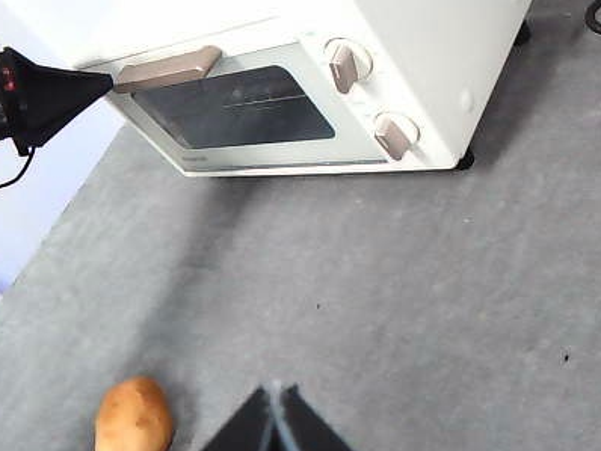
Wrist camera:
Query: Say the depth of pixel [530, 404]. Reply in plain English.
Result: Depth: 0.425m.
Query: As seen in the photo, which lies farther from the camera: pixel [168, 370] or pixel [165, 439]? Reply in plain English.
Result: Pixel [168, 370] is the more distant one.
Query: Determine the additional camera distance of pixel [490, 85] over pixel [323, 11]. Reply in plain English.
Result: Around 0.111m deeper.
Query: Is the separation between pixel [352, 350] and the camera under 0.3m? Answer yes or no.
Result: no
